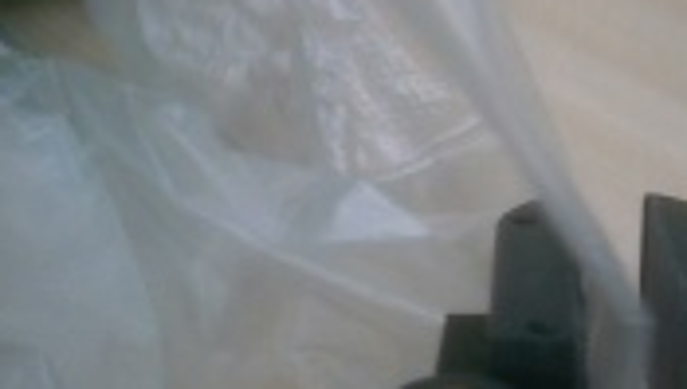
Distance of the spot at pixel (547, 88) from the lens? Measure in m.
0.162
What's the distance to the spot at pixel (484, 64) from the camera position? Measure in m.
0.166
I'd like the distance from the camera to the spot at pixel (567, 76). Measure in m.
0.161
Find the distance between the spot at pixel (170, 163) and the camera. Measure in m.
0.176
